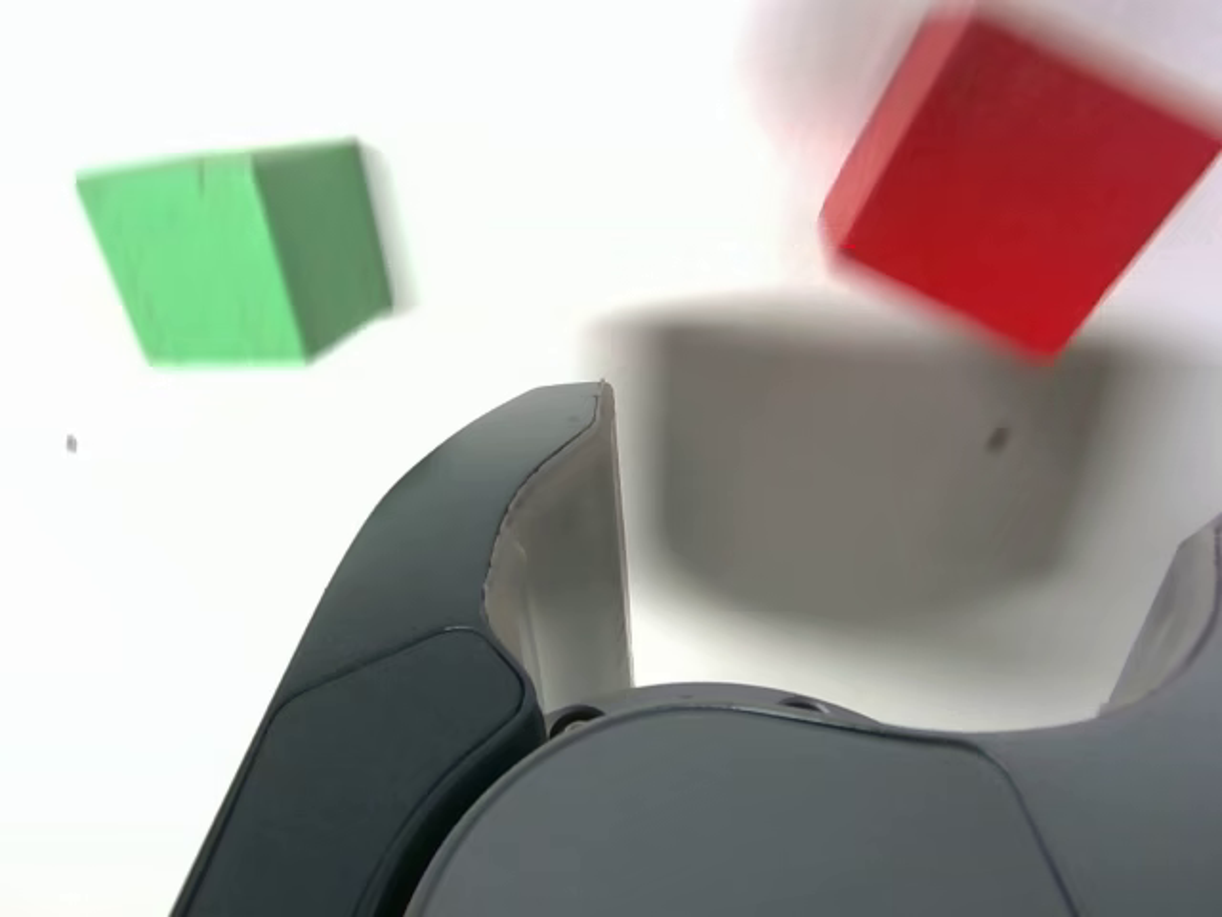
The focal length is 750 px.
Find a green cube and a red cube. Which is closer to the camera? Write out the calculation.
Green cube: pixel (233, 251), depth ≈ 14.2 cm
Red cube: pixel (1024, 180), depth ≈ 10.7 cm
Depths: 10.7 < 14.2
Closer to the camera: red cube
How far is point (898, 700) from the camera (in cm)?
21.2
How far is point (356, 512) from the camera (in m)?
0.22
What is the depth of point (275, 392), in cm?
20.4
